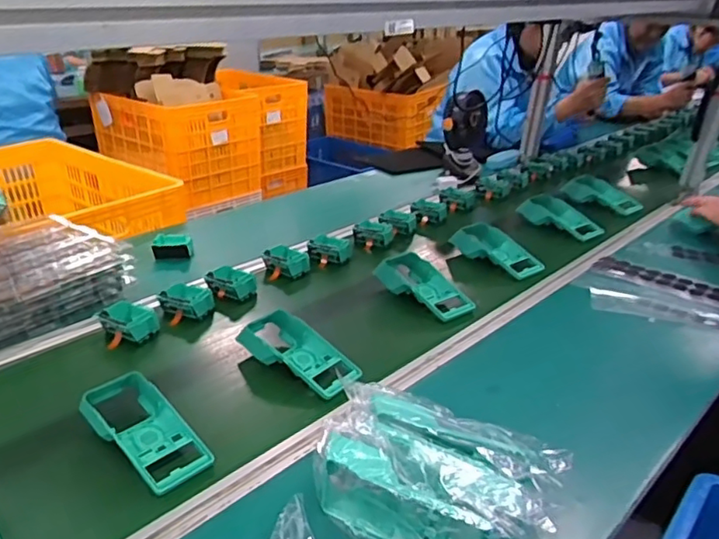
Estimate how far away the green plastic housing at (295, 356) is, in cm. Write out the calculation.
Edges: (253, 320), (342, 392)
Actual size ≈ 16.6 cm
Size in the image = sqrt((342 - 253)^2 + (392 - 320)^2) = 114 px
Focal length ≈ 580 px
Distance = focal length * actual size / size in the image = 580 * 16.6 / 114 = 84.5 cm
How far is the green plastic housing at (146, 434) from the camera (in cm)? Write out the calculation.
Edges: (102, 384), (187, 481)
Actual size ≈ 15.5 cm
Size in the image = sqrt((187 - 102)^2 + (481 - 384)^2) = 129 px
Distance = focal length * actual size / size in the image = 580 * 15.5 / 129 = 69.7 cm
